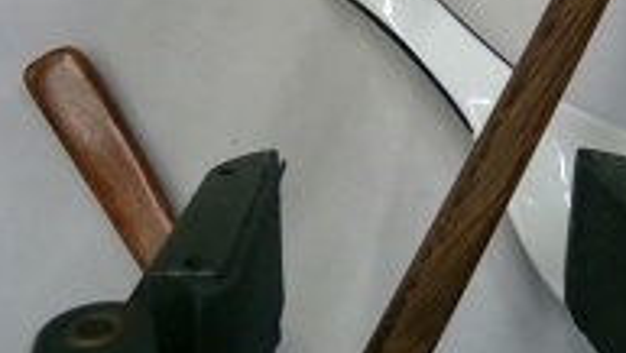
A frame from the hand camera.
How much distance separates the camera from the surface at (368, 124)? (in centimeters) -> 17.1 cm.
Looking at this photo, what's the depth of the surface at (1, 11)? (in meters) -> 0.183 m.
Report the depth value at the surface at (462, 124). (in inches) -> 6.6 in.
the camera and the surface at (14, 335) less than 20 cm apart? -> Yes.
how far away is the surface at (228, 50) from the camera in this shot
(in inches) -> 6.9 in.
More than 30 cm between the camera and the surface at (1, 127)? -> No.
